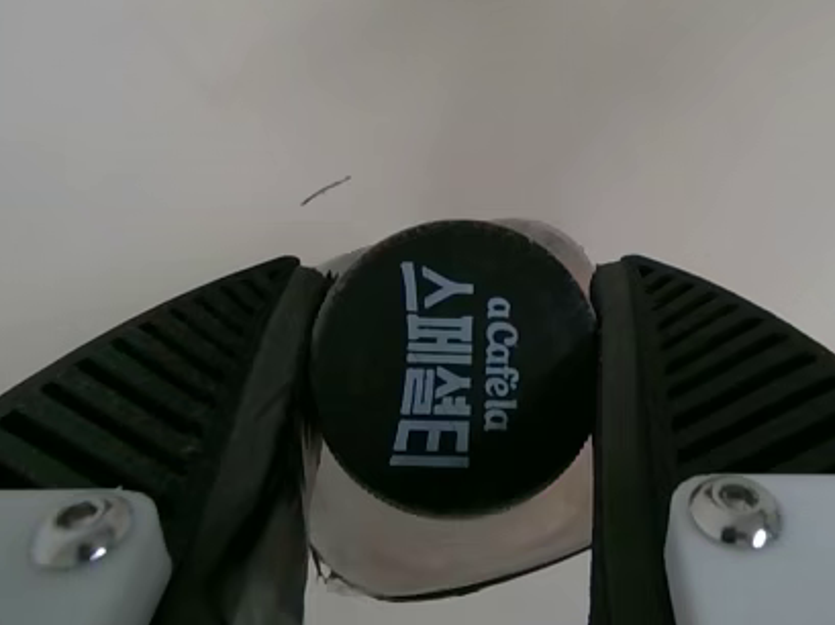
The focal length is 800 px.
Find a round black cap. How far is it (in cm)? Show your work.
Pixel: (454, 362)
Opposite edges: (453, 221), (453, 513)
Size in the image = 513 - 221 = 292 px
Physical size ~ 3.9 cm
Depth = focal length * physical size / size in the image = 800 * 3.9 / 292 = 10.7 cm
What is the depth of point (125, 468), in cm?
7.9
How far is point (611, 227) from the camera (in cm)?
32.8
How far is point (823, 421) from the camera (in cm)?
8.5
